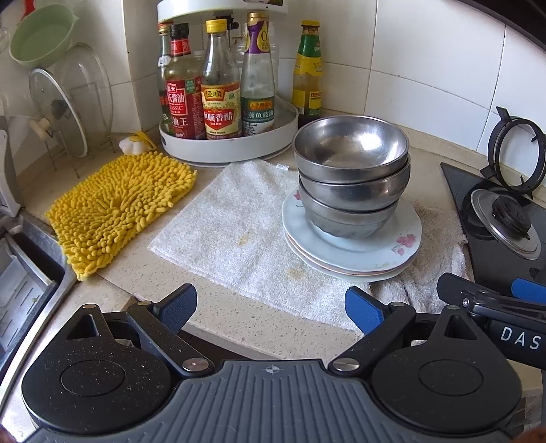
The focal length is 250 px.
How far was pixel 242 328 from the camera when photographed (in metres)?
0.233

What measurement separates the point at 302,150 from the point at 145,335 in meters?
0.221

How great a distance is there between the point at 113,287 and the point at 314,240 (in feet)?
0.806

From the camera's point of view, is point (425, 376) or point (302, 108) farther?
point (302, 108)

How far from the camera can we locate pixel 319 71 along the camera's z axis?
0.489 m

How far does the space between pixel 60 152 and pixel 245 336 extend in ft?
2.246

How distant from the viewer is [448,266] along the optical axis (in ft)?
0.900

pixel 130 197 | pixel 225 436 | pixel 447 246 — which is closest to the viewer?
pixel 225 436

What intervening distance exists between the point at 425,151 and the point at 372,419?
26.06 inches

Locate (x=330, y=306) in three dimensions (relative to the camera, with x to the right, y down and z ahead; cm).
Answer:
(5.8, 7.8, 24.2)

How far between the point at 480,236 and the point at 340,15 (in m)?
0.544

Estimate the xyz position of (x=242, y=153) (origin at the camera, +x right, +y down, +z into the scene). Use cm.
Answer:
(-5.1, -13.0, 42.3)

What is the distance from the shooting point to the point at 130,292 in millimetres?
255

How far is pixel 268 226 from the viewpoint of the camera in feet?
1.071

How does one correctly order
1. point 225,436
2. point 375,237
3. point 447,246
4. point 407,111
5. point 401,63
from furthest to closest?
point 407,111 → point 401,63 → point 447,246 → point 375,237 → point 225,436

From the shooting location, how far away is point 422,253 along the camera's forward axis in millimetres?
295

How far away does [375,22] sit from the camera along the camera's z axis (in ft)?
1.302

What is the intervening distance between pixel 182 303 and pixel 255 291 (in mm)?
146

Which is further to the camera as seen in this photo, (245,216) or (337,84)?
(337,84)

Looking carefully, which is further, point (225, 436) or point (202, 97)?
point (202, 97)

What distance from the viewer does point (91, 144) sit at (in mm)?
517

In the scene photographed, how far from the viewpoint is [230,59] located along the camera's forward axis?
33.8 centimetres

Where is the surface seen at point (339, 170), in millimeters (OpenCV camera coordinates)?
(54, -48, 199)
